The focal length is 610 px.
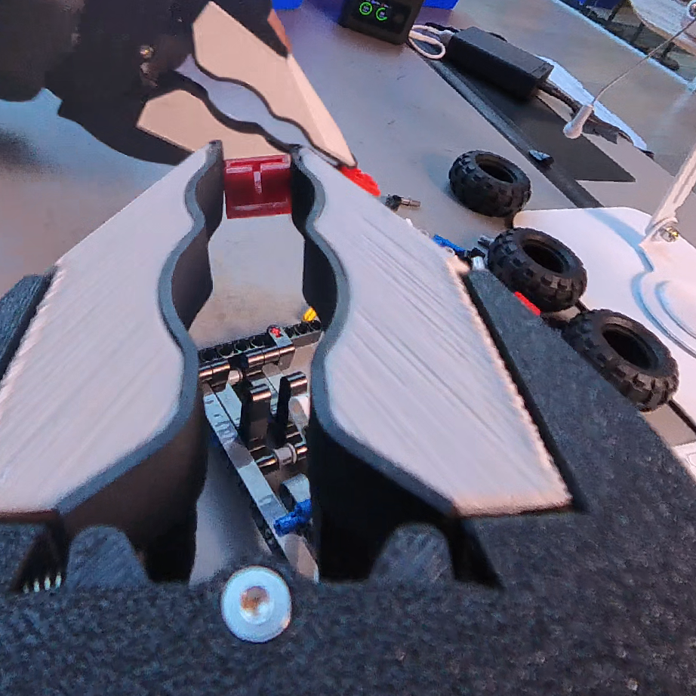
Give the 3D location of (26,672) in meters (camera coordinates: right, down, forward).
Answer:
(-0.026, 0.024, 0.051)

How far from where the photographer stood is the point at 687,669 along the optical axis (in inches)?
2.49

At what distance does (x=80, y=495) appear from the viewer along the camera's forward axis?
2.59 inches

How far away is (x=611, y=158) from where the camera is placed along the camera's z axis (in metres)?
0.586

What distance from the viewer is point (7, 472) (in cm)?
6.6

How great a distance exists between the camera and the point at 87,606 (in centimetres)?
5.5

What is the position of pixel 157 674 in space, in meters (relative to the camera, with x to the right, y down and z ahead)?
(-0.016, 0.024, 0.053)

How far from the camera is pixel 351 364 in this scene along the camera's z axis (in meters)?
0.083

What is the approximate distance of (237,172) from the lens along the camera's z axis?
0.441 ft

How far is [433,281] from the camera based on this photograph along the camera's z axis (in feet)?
0.316

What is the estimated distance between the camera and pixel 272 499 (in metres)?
0.216
